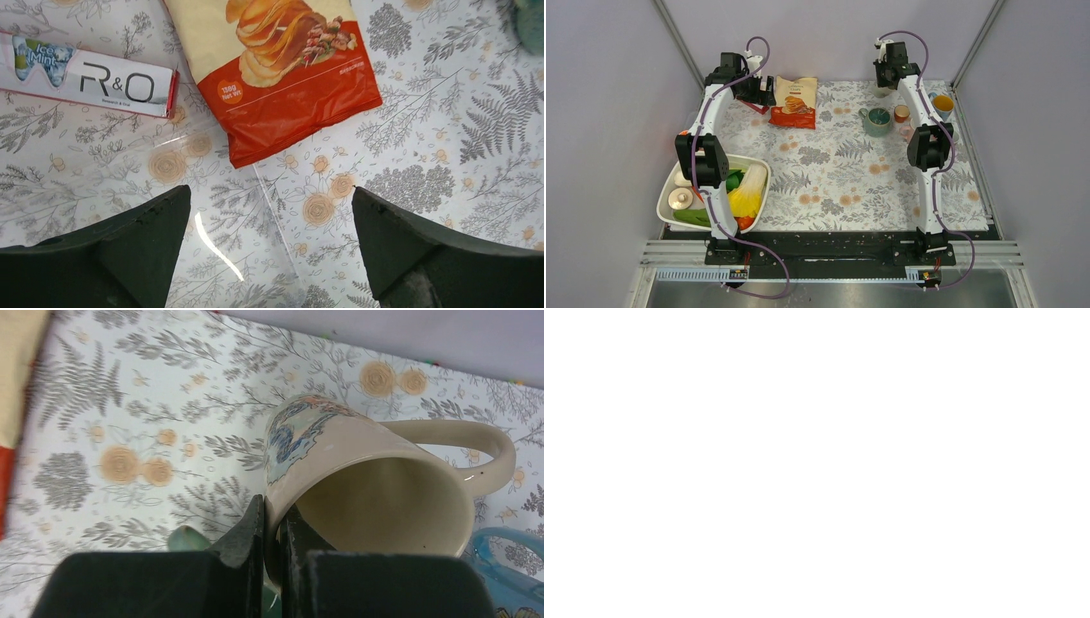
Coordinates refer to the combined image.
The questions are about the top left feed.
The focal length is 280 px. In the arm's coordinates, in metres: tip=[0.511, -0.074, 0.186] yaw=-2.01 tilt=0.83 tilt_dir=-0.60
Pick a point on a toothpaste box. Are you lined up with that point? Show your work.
Toothpaste box: at (90, 77)
Spot straight below the gripper: (245, 165)
Gap right in the image ≈ -0.140 m
Gap up in the image ≈ 0.083 m
Image right, in the arm's axes = (cos(yaw), sin(yaw)) = (cos(-2.01), sin(-2.01)) = (-0.425, -0.905)
Image up, in the arm's axes = (-sin(yaw), cos(yaw)) = (0.905, -0.425)
Move = gap right * image right + gap up * image up = -0.140 * (-0.425, -0.905) + 0.083 * (0.905, -0.425) = (0.135, 0.091) m
New position = tip + move = (0.511, -0.074) + (0.135, 0.091) = (0.646, 0.017) m
Length of the move = sqrt(0.135^2 + 0.091^2) = 0.163 m
Lined up (within 0.02 m)? 0.163 >= 0.02, so no
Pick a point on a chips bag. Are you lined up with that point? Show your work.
Chips bag: at (282, 64)
Spot straight below the gripper: (245, 165)
Gap right in the image ≈ 0.038 m
Gap up in the image ≈ 0.108 m
Image right, in the arm's axes = (cos(yaw), sin(yaw)) = (cos(-2.01), sin(-2.01)) = (-0.425, -0.905)
Image up, in the arm's axes = (-sin(yaw), cos(yaw)) = (0.905, -0.425)
Move = gap right * image right + gap up * image up = 0.038 * (-0.425, -0.905) + 0.108 * (0.905, -0.425) = (0.082, -0.080) m
New position = tip + move = (0.511, -0.074) + (0.082, -0.080) = (0.593, -0.154) m
Length of the move = sqrt(0.082^2 + (-0.080)^2) = 0.115 m
Lined up (within 0.02 m)? 0.115 >= 0.02, so no
